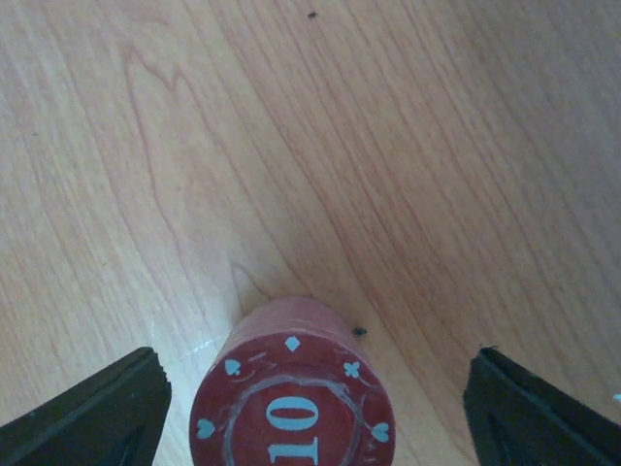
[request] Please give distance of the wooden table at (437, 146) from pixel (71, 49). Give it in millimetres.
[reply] 133 mm
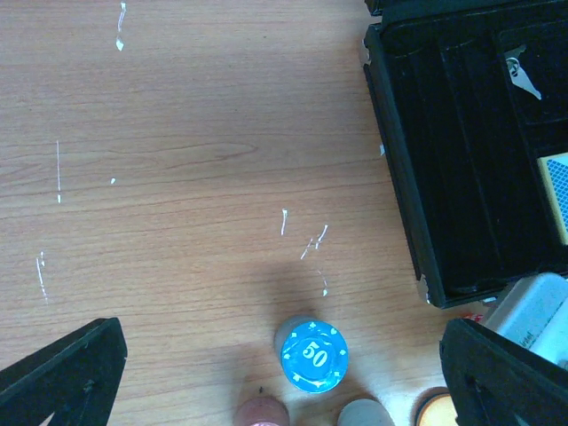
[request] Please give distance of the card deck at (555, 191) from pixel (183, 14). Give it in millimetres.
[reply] 310 mm
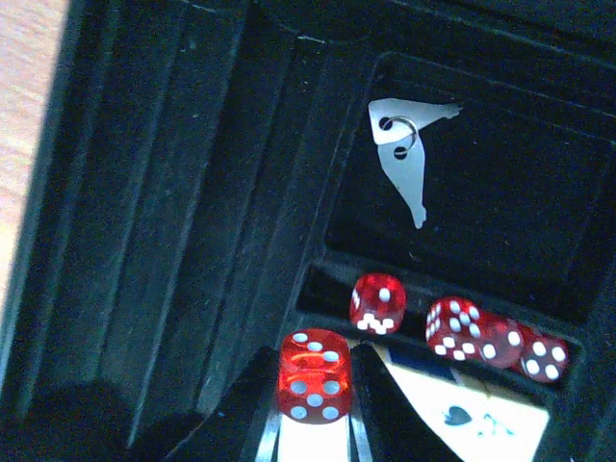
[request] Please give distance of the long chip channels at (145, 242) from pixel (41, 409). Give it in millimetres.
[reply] 79 mm
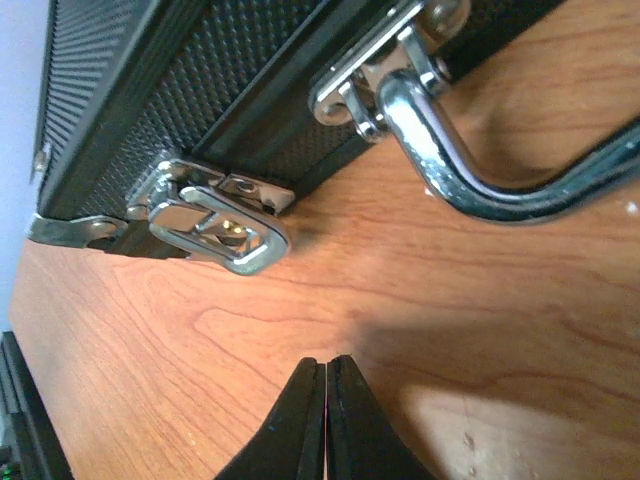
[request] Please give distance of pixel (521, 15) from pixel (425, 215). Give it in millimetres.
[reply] 45 mm
